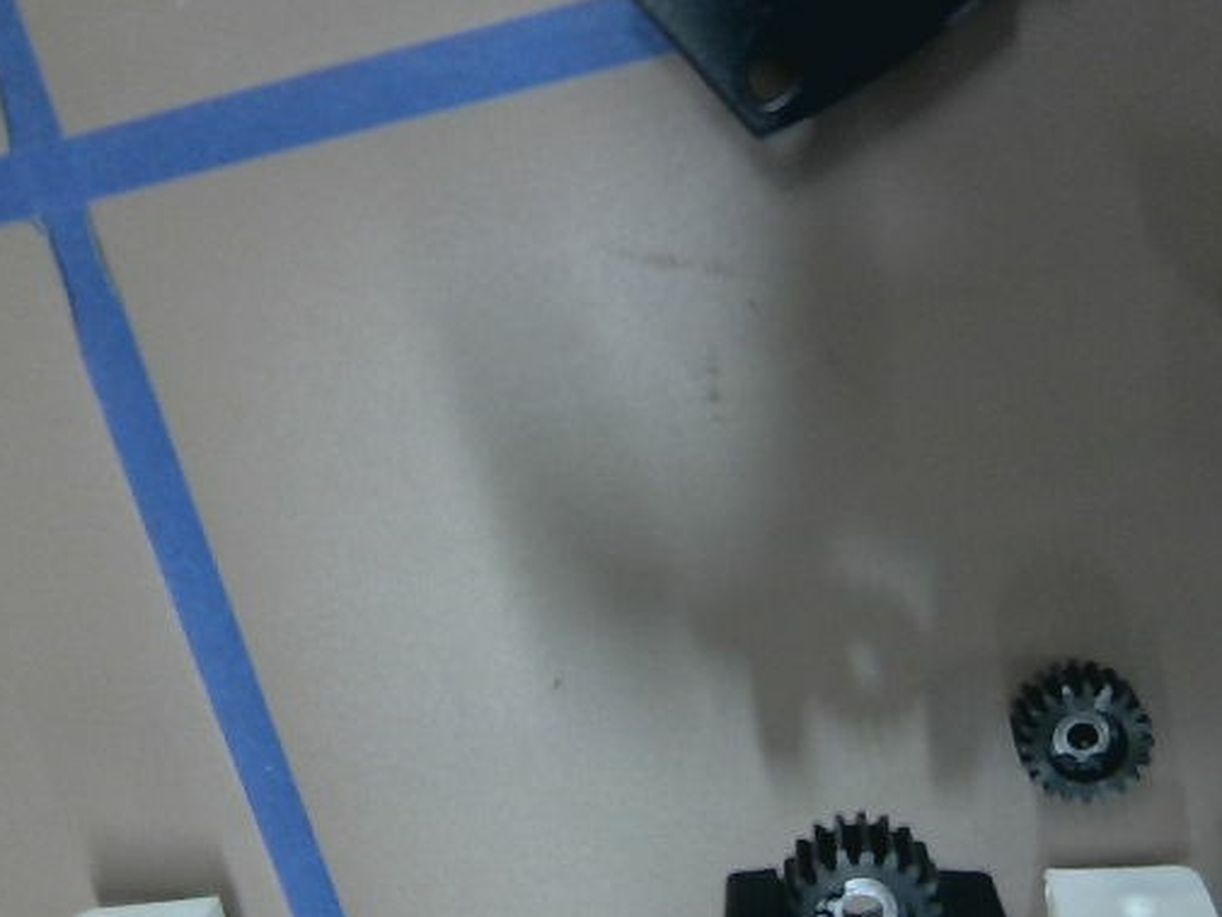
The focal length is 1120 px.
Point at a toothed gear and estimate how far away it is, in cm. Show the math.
Position in the image: (857, 879)
Edge pixels: (794, 914), (938, 895)
Apparent size = √((938 − 794)² + (914 − 895)²) = 145 px
Actual size ≈ 1.9 cm
Distance = focal length × actual size ÷ apparent size = 1120 × 1.9 ÷ 145 = 14.7 cm
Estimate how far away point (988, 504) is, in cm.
17.9
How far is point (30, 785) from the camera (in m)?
0.201
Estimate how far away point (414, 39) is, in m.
0.165
